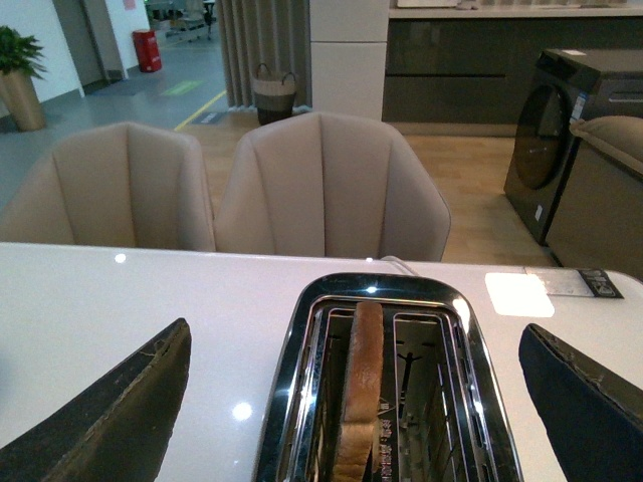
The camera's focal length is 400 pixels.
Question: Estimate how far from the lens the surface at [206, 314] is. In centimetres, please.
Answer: 60.1 cm

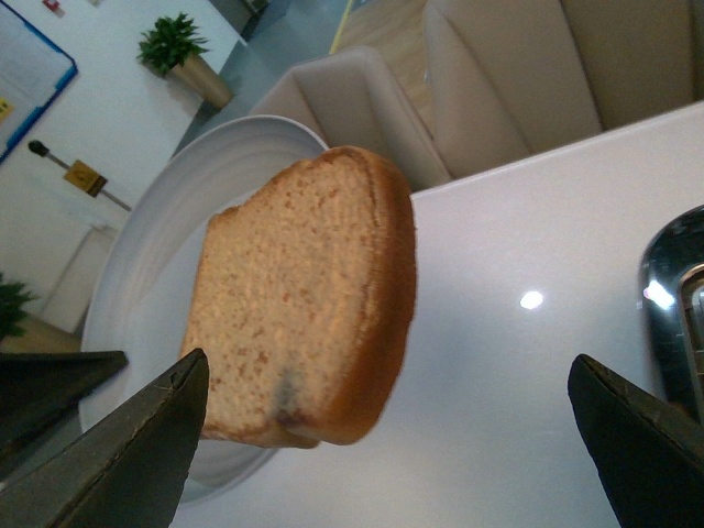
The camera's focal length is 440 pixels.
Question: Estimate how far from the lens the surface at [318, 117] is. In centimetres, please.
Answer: 79.4 cm

